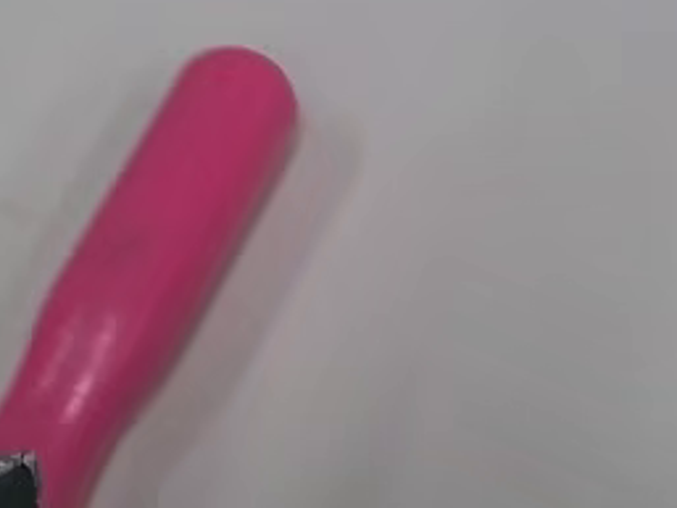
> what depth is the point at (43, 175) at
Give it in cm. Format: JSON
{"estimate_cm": 20}
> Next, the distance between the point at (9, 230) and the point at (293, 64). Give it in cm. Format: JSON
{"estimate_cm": 7}
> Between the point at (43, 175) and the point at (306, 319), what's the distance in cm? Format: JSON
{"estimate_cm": 6}
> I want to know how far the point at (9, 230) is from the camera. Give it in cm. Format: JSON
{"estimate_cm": 19}
